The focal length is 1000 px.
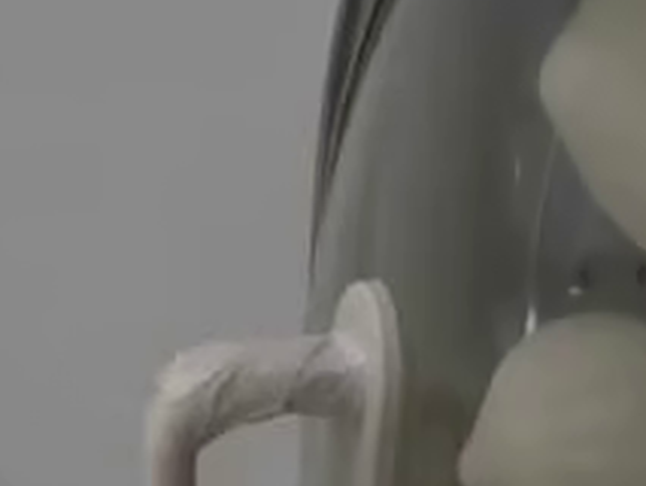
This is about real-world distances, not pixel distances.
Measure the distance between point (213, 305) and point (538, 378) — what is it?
0.253m

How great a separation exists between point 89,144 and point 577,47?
0.290 metres

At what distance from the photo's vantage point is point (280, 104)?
50.7 cm

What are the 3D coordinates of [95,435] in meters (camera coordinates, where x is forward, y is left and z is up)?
(0.477, 0.111, -0.095)

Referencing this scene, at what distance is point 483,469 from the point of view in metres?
0.270

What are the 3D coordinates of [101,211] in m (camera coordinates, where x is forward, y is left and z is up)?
(0.483, 0.109, 0.016)

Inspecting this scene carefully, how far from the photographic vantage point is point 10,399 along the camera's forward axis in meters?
0.467

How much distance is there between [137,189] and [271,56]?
0.094 metres

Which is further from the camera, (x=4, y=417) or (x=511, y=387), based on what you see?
(x=4, y=417)

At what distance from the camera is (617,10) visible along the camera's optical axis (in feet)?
0.770

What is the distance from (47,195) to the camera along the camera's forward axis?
47.7 cm

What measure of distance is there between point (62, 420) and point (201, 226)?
118mm

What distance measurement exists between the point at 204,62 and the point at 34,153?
95mm

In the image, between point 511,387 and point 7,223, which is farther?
point 7,223

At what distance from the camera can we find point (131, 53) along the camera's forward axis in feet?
1.607

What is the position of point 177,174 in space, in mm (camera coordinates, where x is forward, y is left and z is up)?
(494, 73, 34)

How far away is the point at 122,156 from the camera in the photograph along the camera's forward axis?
19.18 inches

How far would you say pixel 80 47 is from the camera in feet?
1.587

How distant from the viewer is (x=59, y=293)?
1.562ft

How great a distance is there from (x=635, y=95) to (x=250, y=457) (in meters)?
0.342

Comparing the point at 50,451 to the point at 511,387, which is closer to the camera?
the point at 511,387
